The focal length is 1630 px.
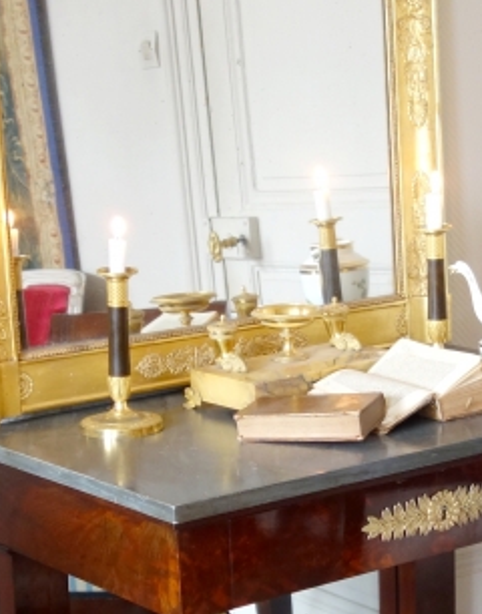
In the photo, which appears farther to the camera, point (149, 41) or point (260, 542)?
point (149, 41)

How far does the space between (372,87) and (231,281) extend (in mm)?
433

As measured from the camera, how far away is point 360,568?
2.16m

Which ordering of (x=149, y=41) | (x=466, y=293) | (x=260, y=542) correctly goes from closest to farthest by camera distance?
(x=260, y=542)
(x=149, y=41)
(x=466, y=293)

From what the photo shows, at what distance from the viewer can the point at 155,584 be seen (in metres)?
2.03

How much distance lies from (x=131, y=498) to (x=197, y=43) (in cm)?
79

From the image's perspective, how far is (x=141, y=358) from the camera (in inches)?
96.7

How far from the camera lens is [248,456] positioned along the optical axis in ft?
7.07

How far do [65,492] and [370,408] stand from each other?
16.8 inches

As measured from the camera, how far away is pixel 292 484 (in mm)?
2030

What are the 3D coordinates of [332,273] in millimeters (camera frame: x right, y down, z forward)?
(145, -52, 2574)

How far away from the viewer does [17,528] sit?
229cm

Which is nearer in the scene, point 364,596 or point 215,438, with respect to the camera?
point 215,438

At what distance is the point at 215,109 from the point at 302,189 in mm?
212

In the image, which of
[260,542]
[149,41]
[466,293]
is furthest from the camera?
[466,293]

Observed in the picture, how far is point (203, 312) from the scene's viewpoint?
2.50 meters

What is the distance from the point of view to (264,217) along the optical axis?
255cm

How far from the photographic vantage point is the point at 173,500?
195cm

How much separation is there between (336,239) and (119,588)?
2.53ft

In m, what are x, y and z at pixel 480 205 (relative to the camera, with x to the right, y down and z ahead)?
(0.43, -0.18, 2.91)

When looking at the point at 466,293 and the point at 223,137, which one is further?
the point at 466,293

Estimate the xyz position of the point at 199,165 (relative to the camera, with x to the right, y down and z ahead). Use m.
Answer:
(-0.06, -0.21, 2.47)

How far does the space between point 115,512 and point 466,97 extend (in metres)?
1.15
